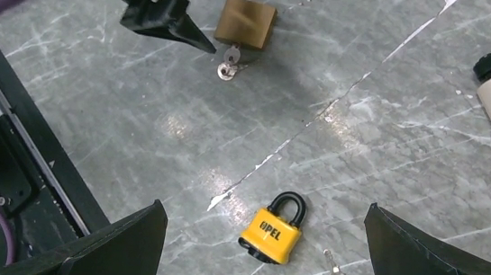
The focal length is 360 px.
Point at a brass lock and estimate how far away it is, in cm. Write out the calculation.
Location: (247, 20)
Edges: (239, 43), (253, 1)
Size in the image = sqrt((253 - 239)^2 + (43 - 1)^2) = 44 px
Physical size: about 4.6 cm
Distance from the camera = focal length * physical size / size in the image = 360 * 4.6 / 44 = 37.6 cm
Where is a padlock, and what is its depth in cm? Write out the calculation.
Location: (271, 237)
Edges: (258, 259), (292, 192)
Size in the image = sqrt((292 - 258)^2 + (259 - 192)^2) = 75 px
Physical size: about 7.0 cm
Distance from the camera = focal length * physical size / size in the image = 360 * 7.0 / 75 = 33.6 cm
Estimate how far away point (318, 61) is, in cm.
35.6
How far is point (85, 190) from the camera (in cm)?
40.8
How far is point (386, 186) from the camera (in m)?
0.330
